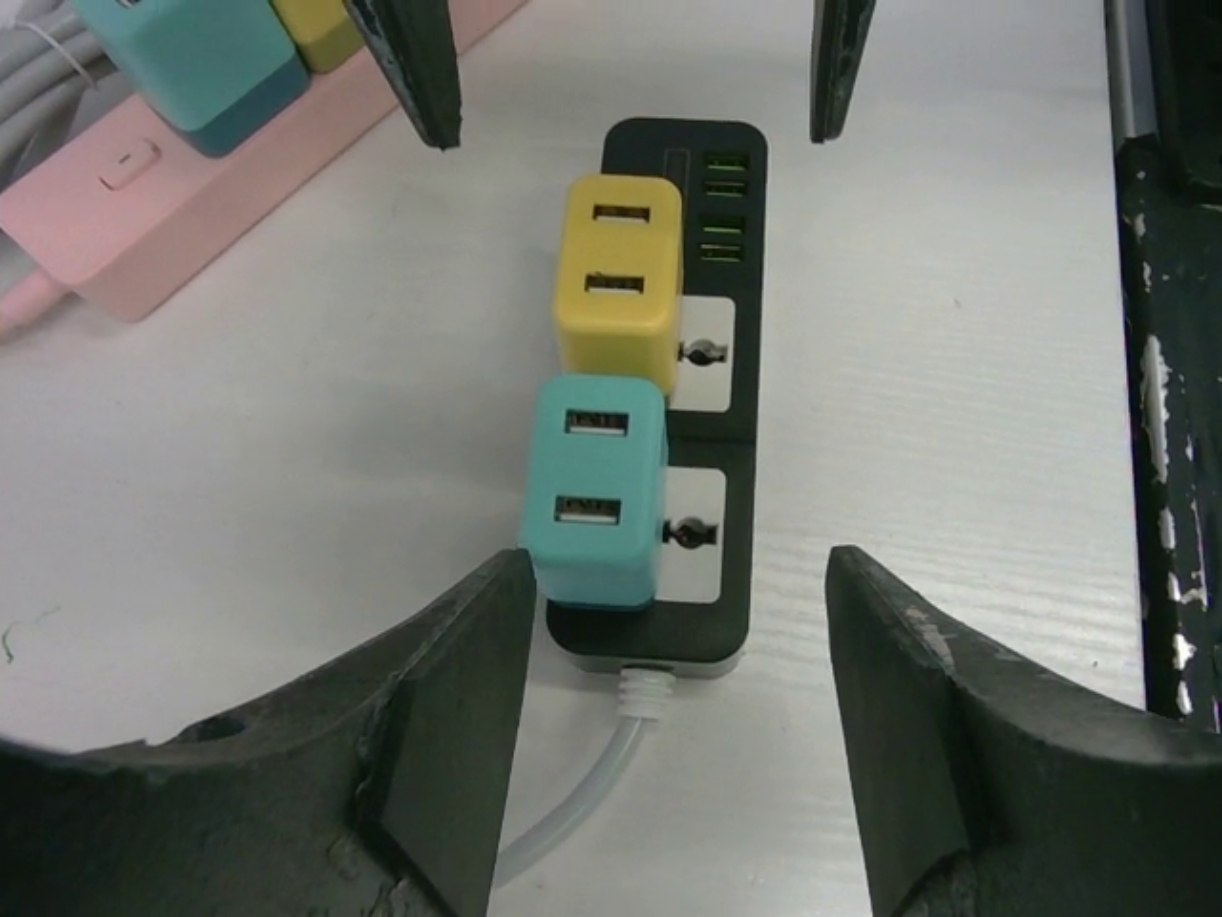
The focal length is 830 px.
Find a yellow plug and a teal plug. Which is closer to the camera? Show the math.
Yellow plug: pixel (619, 287), depth ≈ 17.7 cm
Teal plug: pixel (203, 52), depth ≈ 22.0 cm
Comparison: 17.7 < 22.0
Closer to the camera: yellow plug
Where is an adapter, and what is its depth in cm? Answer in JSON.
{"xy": [123, 214], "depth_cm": 23.8}
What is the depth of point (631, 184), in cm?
18.3
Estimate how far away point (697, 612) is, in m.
0.20
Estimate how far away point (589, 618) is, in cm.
19.4
